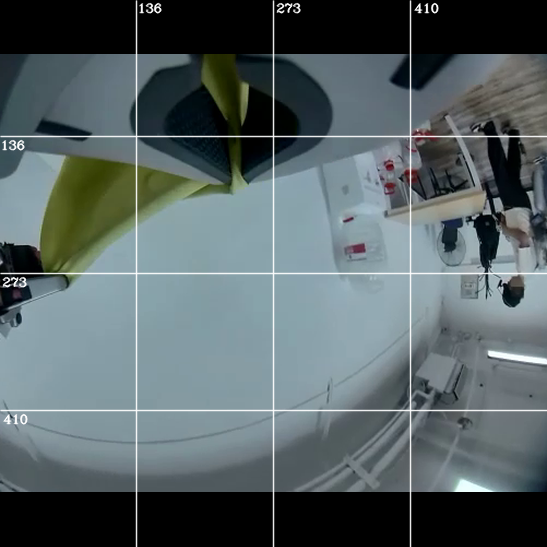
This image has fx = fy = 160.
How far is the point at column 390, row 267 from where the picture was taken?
Approximately 62 inches.
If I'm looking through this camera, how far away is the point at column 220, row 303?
The depth is 30 inches.
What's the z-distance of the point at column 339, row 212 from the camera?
Close to 42 inches.
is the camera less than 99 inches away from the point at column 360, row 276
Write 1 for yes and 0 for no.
1
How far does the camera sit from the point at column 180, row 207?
26 inches from the camera.
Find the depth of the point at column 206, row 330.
Depth: 29 inches.
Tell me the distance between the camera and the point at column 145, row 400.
It's about 23 inches away.
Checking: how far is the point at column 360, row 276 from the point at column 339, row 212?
Somewhere around 17 inches.
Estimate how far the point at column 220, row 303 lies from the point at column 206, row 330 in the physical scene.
Close to 6 inches.
